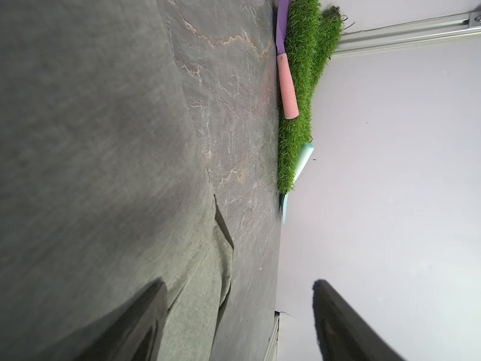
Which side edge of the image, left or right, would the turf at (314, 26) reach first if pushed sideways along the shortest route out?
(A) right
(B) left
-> (A) right
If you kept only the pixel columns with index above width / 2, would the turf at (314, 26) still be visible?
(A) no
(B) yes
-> (B) yes
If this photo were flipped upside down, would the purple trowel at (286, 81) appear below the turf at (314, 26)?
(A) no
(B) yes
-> (A) no
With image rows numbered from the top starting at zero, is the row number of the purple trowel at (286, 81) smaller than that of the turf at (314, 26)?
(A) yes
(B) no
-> (B) no
